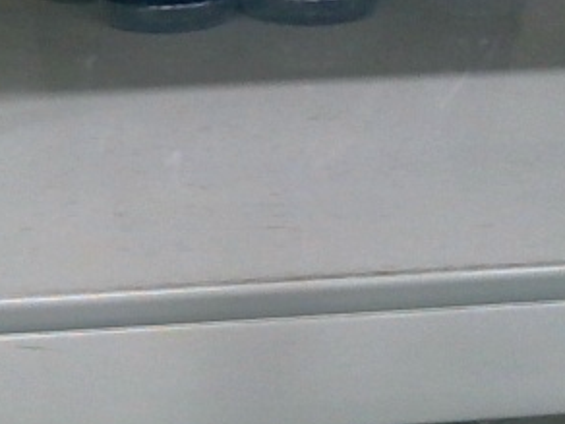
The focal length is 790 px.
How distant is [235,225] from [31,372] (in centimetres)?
6.8

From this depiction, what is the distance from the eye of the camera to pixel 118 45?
0.340 metres

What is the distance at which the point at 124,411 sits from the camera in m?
0.190

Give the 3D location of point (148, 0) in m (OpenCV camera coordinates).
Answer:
(-0.061, -0.095, 0.347)

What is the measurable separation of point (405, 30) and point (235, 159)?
157 millimetres

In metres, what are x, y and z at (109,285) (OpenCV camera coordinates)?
(-0.043, 0.018, 0.188)

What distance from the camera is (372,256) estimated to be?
206mm

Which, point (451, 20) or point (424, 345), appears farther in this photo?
point (451, 20)

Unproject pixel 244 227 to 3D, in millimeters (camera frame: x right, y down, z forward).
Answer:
(-11, 4, 215)

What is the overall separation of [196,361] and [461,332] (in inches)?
2.64

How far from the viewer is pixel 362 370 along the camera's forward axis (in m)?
0.200

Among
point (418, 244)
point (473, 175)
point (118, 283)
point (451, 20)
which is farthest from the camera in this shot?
point (451, 20)

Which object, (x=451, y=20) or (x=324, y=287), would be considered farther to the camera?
(x=451, y=20)

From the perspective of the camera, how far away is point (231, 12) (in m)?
0.376

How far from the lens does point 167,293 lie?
0.189 meters

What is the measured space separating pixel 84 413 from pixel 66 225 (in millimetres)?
53

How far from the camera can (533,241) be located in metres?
0.217

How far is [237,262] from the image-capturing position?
0.658 feet

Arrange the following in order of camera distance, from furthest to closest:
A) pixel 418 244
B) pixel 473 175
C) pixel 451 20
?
1. pixel 451 20
2. pixel 473 175
3. pixel 418 244

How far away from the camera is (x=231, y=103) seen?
289 millimetres

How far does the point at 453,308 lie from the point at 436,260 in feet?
0.043

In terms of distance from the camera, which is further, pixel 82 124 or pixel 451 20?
pixel 451 20

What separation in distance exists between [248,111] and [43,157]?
0.256 ft
